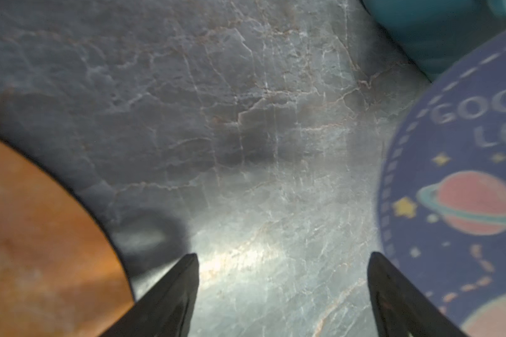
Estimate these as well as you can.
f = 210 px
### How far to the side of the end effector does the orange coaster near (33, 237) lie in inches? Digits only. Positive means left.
3.2

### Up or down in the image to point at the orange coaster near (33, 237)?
up

